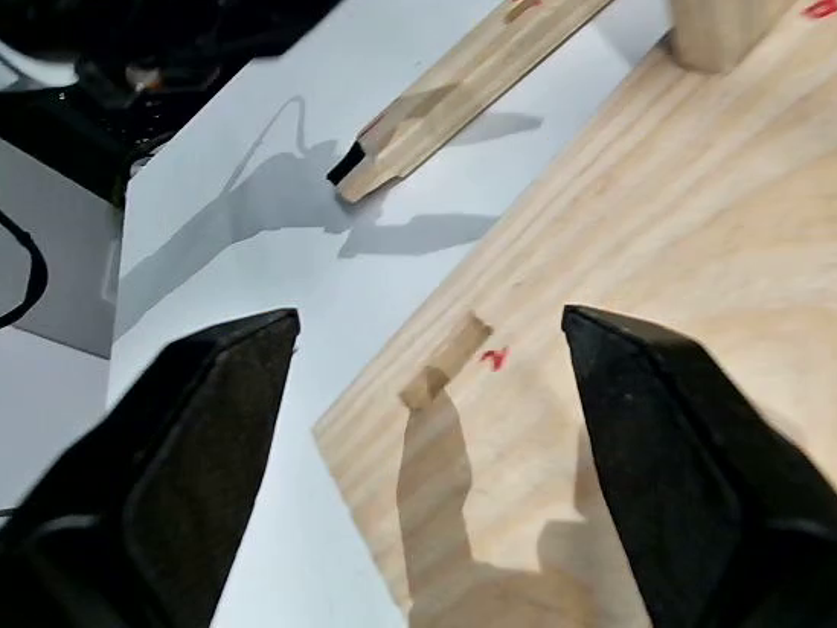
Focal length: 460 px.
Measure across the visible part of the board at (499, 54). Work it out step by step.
True span ≈ 3.6 cm
Edges: (475, 27), (520, 78)
Span in pixels = √((520 - 475)² + (78 - 27)²) = 68 px
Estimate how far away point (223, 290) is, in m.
0.299
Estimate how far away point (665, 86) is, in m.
0.152
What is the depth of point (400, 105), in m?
0.252
